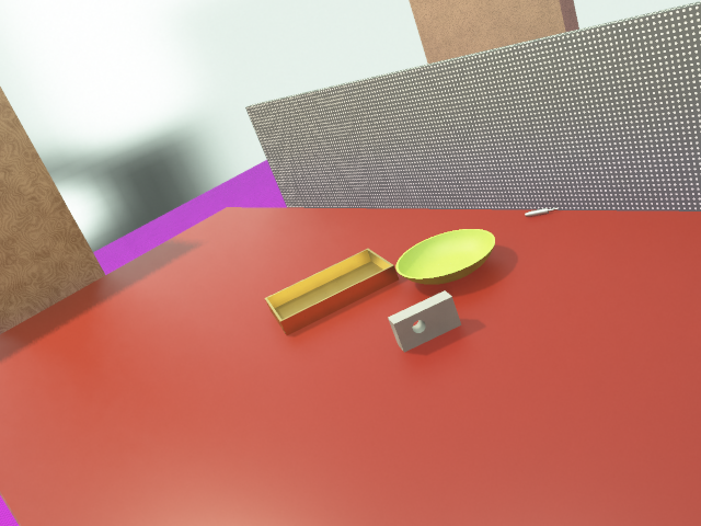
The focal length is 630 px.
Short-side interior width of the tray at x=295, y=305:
98 mm
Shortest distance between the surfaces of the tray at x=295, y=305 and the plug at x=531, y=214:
217 mm
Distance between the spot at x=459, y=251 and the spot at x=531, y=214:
130 mm
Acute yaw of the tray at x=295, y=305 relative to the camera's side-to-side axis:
20°
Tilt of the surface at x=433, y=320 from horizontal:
90°
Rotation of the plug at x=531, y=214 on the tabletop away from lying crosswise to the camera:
19°
